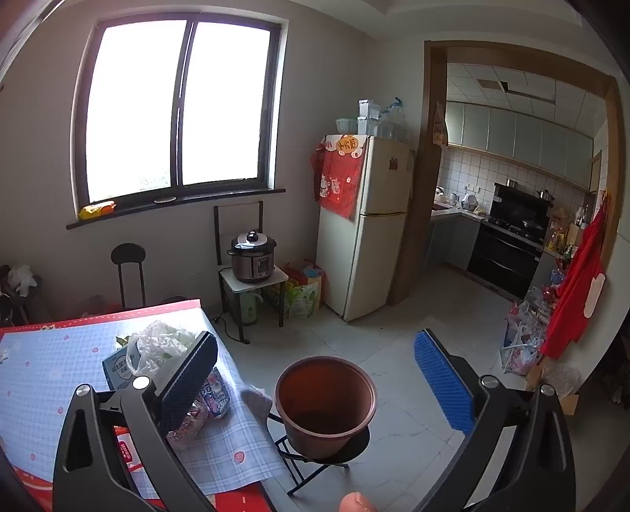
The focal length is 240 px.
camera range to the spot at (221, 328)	5.5 feet
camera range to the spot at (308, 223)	6.6 feet
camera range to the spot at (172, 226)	4.5 feet
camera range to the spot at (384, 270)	6.1 feet
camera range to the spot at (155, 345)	1.4 feet
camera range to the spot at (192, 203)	4.6 feet
